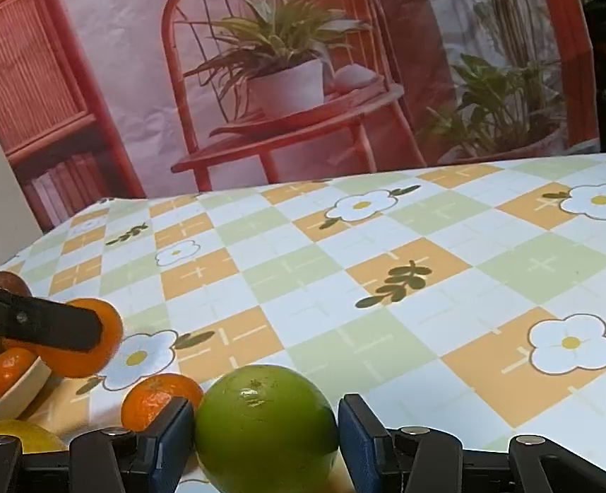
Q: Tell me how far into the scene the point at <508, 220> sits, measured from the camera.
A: About 31.0 cm from the camera.
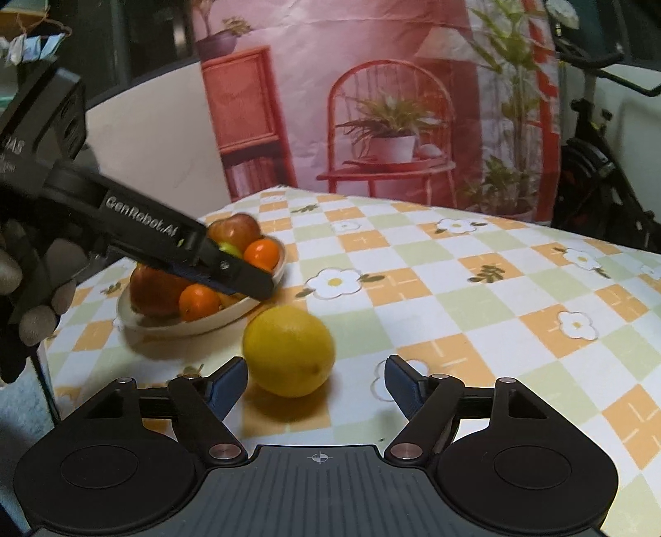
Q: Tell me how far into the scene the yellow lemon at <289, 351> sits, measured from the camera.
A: About 16.6 cm from the camera.
